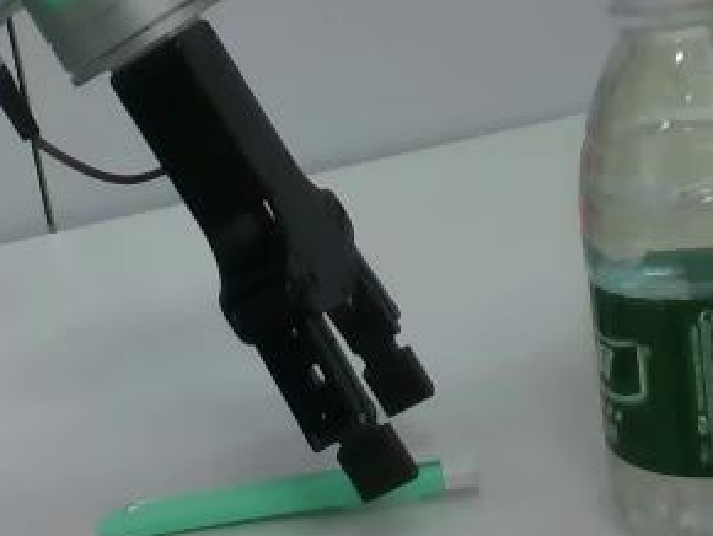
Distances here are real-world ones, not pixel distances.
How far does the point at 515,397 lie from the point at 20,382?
225 millimetres

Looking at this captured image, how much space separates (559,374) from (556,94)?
1.397 ft

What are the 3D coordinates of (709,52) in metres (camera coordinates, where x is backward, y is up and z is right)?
(-0.406, 0.059, 0.096)

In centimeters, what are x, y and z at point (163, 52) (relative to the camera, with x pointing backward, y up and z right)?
(-41.5, 6.1, -5.4)

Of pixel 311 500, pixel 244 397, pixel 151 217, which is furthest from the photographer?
pixel 151 217

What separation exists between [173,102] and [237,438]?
185 millimetres

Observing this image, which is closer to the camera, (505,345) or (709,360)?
(709,360)

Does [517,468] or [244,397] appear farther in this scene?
[244,397]

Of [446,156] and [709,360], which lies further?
[446,156]

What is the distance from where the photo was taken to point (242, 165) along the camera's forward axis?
42.0cm

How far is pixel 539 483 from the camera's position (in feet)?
1.646

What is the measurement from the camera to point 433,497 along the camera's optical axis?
1.645ft

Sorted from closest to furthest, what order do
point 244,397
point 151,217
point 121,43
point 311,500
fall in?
1. point 121,43
2. point 311,500
3. point 244,397
4. point 151,217

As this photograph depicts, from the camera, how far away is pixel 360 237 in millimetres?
792

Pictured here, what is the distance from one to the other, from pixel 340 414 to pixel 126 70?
11.6cm

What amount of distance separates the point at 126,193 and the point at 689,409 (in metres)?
0.542

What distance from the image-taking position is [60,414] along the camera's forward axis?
0.613 metres

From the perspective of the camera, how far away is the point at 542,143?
3.045 feet

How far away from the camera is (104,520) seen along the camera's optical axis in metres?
0.505

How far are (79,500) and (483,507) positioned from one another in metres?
0.147

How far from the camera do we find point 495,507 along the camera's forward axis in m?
0.489

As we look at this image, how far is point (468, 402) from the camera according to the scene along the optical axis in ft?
1.871

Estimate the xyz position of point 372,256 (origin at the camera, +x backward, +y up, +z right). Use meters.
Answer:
(-0.757, 0.006, 0.008)
